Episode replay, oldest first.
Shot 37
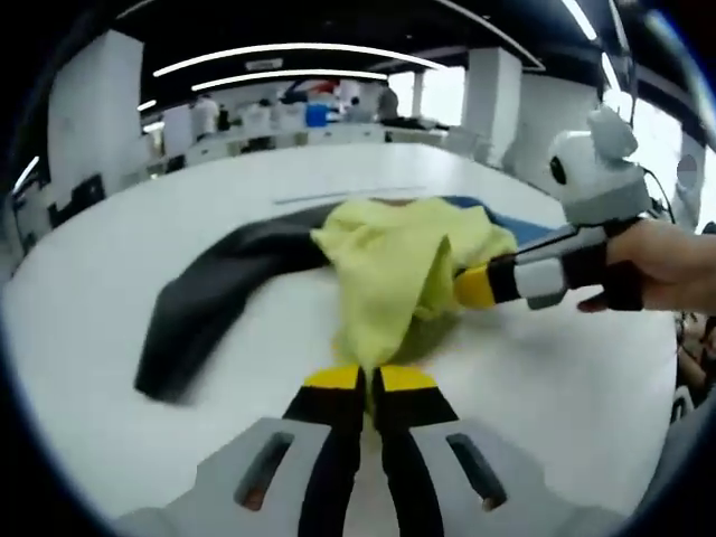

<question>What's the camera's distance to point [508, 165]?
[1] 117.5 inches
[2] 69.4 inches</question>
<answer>1</answer>
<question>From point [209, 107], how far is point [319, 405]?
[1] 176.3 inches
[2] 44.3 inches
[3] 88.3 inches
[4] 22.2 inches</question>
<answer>1</answer>
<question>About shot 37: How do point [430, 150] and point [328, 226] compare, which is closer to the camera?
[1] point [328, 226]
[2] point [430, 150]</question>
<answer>1</answer>
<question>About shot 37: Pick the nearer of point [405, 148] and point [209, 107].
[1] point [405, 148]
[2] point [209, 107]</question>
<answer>1</answer>
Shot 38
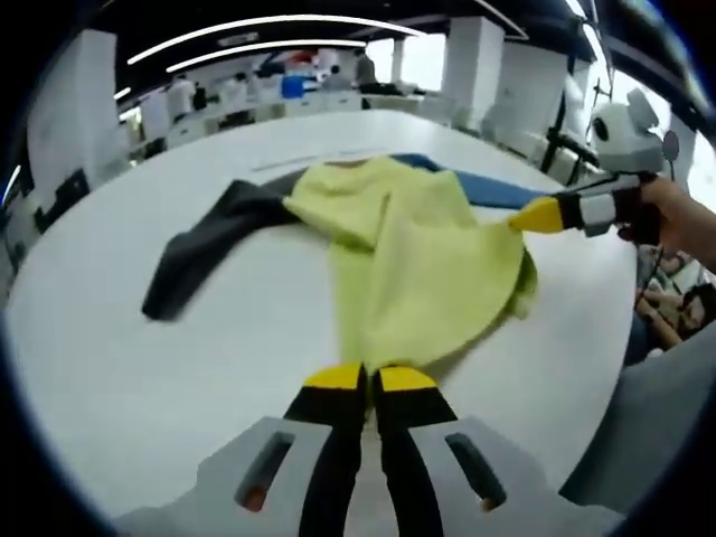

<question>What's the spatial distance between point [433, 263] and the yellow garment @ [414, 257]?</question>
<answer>0.7 inches.</answer>
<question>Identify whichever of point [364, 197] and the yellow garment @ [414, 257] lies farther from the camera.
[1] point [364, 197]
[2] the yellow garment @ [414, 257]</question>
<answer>1</answer>
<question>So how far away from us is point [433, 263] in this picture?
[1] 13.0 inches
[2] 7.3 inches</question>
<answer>2</answer>
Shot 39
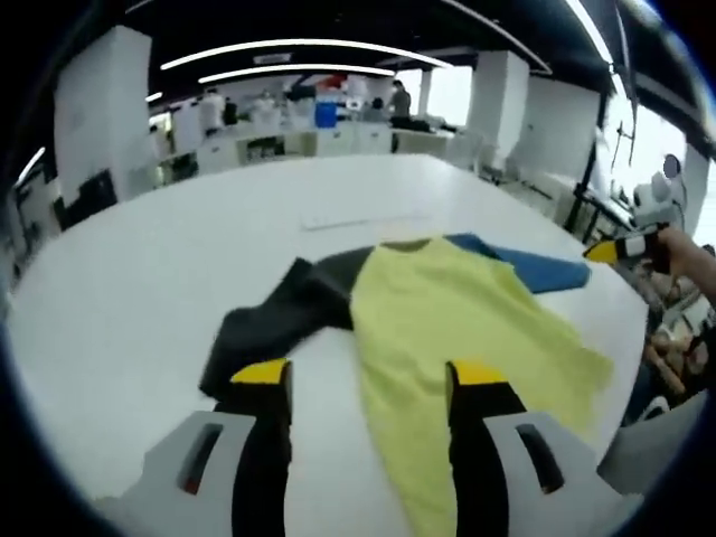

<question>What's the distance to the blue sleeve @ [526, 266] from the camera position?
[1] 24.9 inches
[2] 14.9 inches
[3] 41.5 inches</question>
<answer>2</answer>
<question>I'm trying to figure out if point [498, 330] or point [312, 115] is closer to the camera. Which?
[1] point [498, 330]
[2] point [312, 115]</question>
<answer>1</answer>
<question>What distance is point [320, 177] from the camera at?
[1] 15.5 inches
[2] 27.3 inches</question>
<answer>2</answer>
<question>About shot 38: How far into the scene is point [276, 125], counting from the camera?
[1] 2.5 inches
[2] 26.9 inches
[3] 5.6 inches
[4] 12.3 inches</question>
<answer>2</answer>
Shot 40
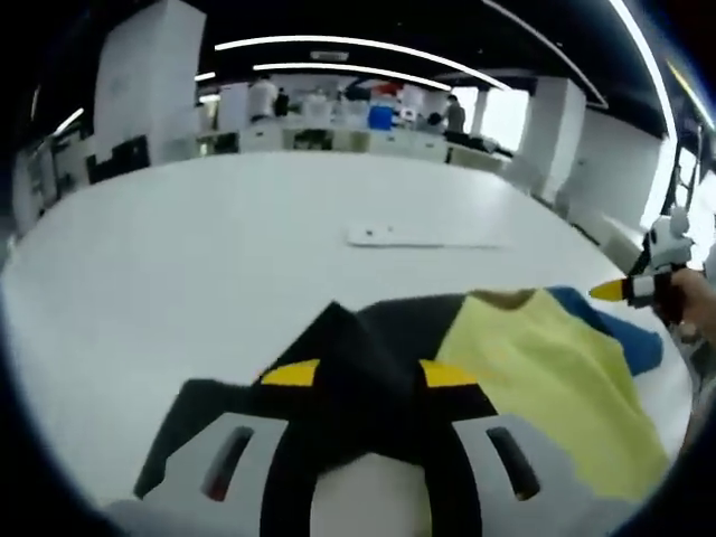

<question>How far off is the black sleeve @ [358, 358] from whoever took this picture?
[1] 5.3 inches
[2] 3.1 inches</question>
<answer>1</answer>
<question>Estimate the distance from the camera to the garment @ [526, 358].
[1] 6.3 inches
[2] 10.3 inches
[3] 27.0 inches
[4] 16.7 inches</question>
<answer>1</answer>
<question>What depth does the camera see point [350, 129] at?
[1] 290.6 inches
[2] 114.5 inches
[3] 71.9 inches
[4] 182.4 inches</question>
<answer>3</answer>
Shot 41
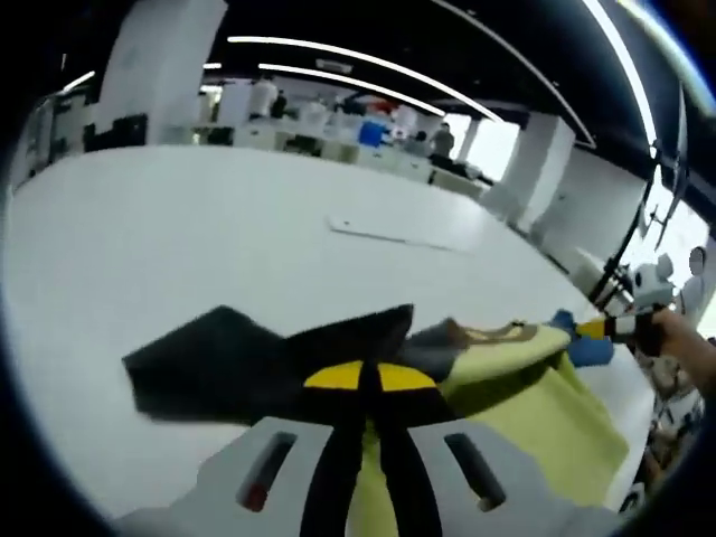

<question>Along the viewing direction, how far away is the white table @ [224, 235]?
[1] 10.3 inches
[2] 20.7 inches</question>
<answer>1</answer>
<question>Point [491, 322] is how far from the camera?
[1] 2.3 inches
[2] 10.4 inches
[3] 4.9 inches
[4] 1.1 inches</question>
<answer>2</answer>
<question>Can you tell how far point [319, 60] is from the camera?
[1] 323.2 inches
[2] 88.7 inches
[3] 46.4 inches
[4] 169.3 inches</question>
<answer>4</answer>
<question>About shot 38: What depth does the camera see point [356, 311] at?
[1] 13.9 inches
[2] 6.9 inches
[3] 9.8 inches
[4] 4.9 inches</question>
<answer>2</answer>
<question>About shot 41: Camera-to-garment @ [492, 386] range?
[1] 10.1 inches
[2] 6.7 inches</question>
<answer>2</answer>
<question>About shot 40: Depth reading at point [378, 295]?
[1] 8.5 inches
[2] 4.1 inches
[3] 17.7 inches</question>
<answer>1</answer>
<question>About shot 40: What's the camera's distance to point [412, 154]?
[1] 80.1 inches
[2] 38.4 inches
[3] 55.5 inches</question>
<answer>1</answer>
